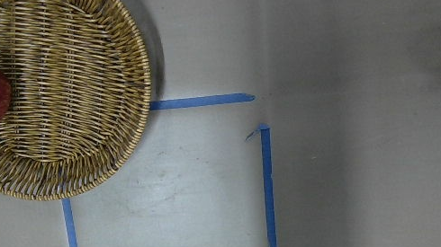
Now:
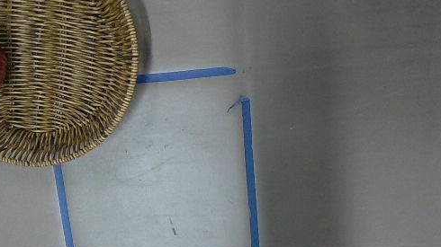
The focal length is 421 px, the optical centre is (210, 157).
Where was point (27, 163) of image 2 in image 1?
[33, 197]
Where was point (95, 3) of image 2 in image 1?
[105, 26]
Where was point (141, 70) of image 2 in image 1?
[154, 97]
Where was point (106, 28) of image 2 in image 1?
[116, 52]
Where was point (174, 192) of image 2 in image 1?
[188, 224]
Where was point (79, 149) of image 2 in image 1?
[88, 182]
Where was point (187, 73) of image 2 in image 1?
[203, 99]
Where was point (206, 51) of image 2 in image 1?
[223, 76]
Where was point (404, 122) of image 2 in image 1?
[435, 151]
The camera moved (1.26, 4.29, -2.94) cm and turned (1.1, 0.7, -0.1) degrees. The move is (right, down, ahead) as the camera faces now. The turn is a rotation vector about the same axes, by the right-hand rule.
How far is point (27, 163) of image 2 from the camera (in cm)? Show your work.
In image 1: (33, 197)
Lens distortion: small
Without the rotation = (33, 197) rotated by (-1.1, -0.7, 0.1) degrees = (26, 205)
Disparity in y = 205 - 163 = 42 px
Pixels from centre = 205 - 157 = 48 px
Depth = (focal length * move down - pixels from centre * move ahead) / disparity = (421 * 4.29 - 48 * (-2.94)) / 42 = (1806.09 - (-141.12)) / 42 = 1947.21 / 42 = 46.4 cm
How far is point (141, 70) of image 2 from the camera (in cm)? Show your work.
In image 1: (154, 97)
Lens distortion: small
Without the rotation = (154, 97) rotated by (-1.1, -0.7, 0.1) degrees = (149, 105)
Disparity in y = 105 - 70 = 35 px
Pixels from centre = 105 - 157 = -52 px
Depth = (focal length * move down - pixels from centre * move ahead) / disparity = (421 * 4.29 - (-52) * (-2.94)) / 35 = (1806.09 - 152.88) / 35 = 1653.21 / 35 = 47.2 cm
